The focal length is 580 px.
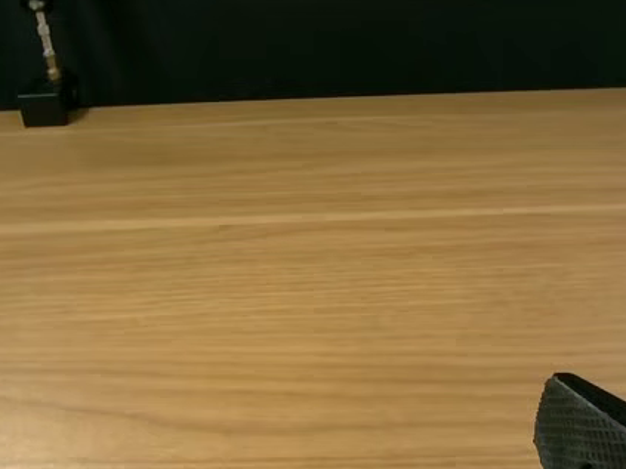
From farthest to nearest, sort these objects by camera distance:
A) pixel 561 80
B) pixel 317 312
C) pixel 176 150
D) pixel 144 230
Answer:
1. pixel 561 80
2. pixel 176 150
3. pixel 144 230
4. pixel 317 312

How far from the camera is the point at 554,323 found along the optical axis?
0.337 meters

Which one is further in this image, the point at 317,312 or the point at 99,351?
the point at 317,312

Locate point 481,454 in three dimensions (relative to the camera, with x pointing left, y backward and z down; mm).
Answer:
(-74, -267, 97)

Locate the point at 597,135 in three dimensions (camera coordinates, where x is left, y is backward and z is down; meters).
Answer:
(-0.255, -0.537, -0.090)

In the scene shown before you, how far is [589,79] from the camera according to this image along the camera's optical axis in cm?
71.1

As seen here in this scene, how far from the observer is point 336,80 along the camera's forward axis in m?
0.695

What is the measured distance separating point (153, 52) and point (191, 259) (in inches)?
15.23

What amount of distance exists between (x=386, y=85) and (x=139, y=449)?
1.796 ft

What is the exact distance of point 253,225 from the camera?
414 mm

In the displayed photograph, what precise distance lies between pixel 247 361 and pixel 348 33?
475mm

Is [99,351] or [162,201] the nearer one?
[99,351]

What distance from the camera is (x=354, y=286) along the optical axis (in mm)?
361

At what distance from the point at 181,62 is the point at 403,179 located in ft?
1.146

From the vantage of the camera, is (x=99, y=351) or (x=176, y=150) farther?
(x=176, y=150)

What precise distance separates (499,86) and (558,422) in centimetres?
67.6

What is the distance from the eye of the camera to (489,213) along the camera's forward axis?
1.404 ft

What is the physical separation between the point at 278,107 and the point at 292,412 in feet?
1.234

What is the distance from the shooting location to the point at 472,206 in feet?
1.435

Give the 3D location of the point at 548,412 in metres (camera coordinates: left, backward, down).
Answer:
(-0.037, -0.097, 0.028)

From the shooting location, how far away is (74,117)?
575 millimetres

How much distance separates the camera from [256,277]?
36.6 centimetres

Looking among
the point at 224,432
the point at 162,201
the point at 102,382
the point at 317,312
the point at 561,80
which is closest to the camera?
the point at 224,432
